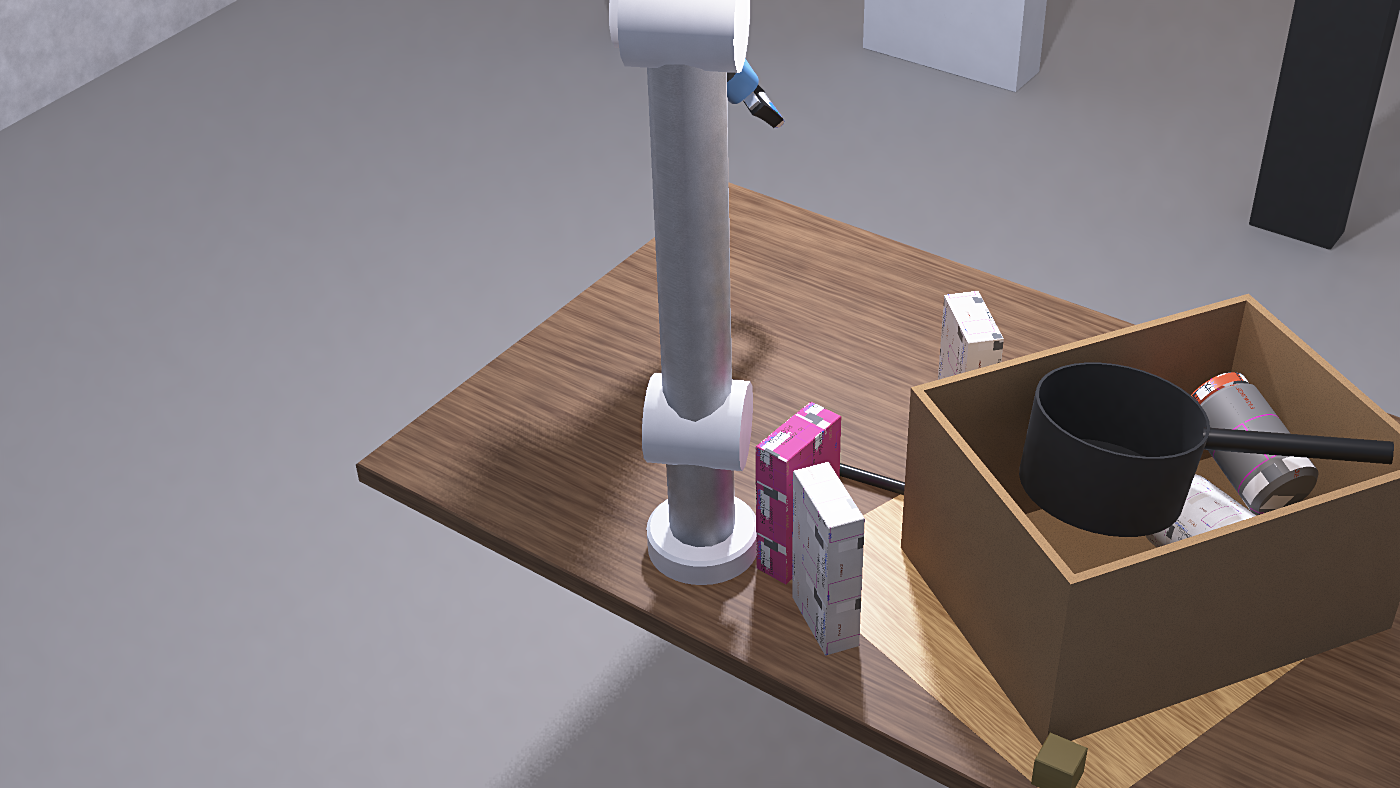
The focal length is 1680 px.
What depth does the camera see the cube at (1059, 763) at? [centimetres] Roughly 152 cm from the viewpoint.
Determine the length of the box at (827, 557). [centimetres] Maybe 20 cm.
